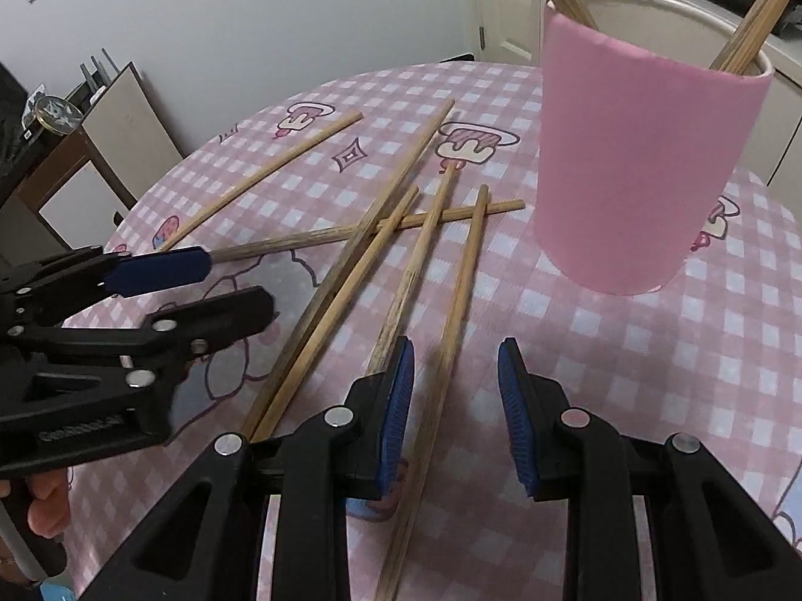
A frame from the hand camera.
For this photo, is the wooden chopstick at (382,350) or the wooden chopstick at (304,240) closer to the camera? the wooden chopstick at (382,350)
